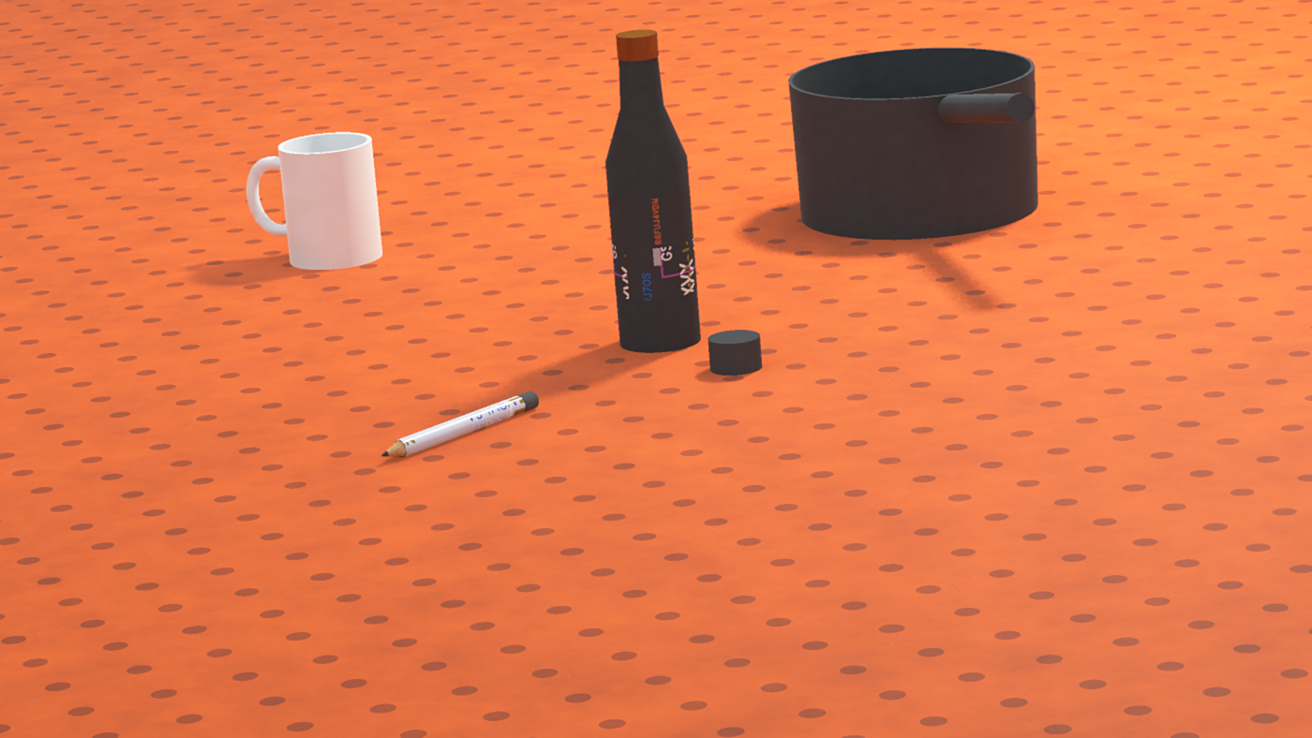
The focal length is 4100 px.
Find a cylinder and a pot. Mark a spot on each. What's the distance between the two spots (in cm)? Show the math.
Cylinder: at (735, 352), depth ≈ 290.8 cm
Pot: at (916, 142), depth ≈ 323.3 cm
Difference across the image ≈ 22.4 cm
Depth difference = 323.3 - 290.8 = 32.5 cm
Straight-line distance = √(difference across the image² + depth difference²) = √(22.4² + 32.5²) = 39.5 cm
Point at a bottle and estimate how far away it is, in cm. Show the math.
Position in the image: (649, 210)
Edge pixels: (635, 30), (661, 351)
Span in the image = √((661 - 635)² + (351 - 30)²) = 322 px
Physical span ≈ 23.6 cm
Depth = focal length × physical span / span in the image = 4100 × 23.6 / 322 = 300.5 cm
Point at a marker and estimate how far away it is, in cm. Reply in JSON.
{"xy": [463, 425], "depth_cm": 281.2}
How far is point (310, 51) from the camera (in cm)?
422.1
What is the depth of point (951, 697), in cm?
225.2
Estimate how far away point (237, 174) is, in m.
3.677
